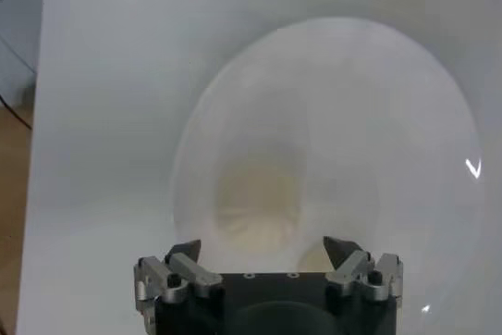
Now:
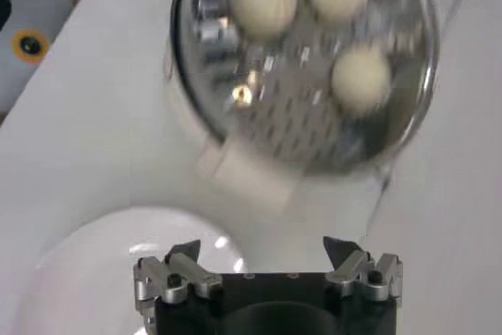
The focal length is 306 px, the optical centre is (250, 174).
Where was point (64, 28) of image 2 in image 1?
out of view
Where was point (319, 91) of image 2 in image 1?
out of view
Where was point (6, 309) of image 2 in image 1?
[159, 226]
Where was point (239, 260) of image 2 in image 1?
[448, 81]
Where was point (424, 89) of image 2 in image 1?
out of view
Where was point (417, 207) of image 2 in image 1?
out of view
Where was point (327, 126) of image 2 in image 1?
out of view
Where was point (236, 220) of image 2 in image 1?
[418, 30]
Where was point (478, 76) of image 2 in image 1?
out of view
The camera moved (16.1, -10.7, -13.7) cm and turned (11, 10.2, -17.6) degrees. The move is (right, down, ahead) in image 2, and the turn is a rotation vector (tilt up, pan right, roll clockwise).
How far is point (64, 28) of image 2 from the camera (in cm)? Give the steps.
In image 1: out of view, so can't triangulate
Depth ≈ 39.9 cm
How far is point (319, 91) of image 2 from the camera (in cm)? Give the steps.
In image 1: out of view, so can't triangulate
Depth ≈ 37.5 cm
